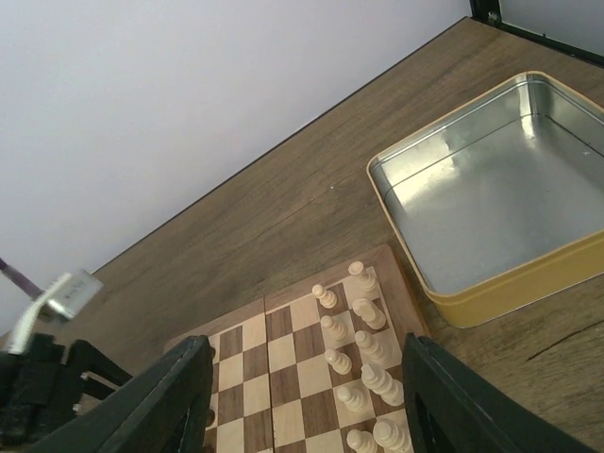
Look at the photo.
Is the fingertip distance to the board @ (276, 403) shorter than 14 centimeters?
no
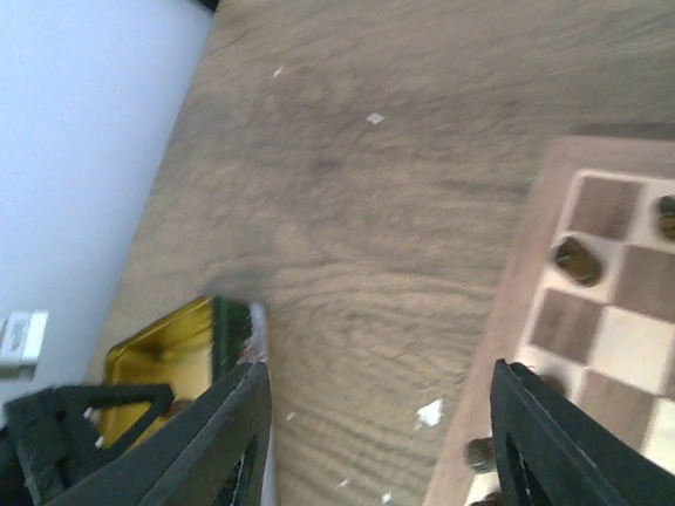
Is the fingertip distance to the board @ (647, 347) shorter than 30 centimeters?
yes
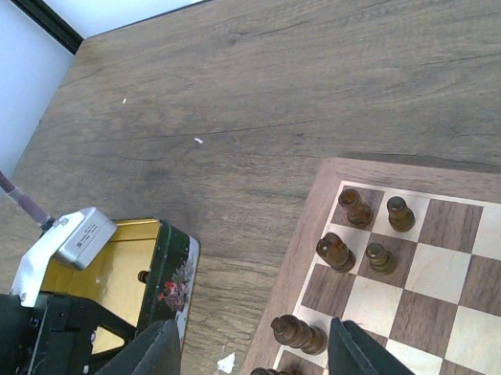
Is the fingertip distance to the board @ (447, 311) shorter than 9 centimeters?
no
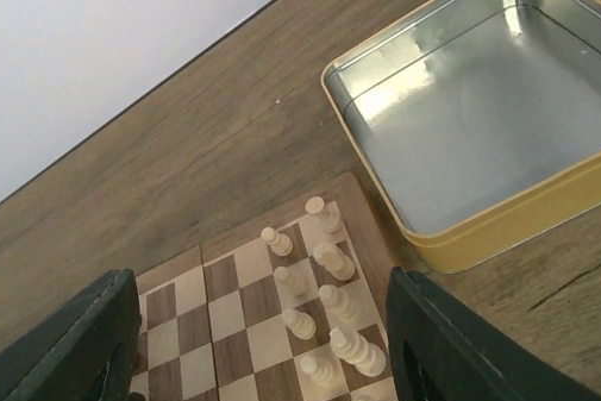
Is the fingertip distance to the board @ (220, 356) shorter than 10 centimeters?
no
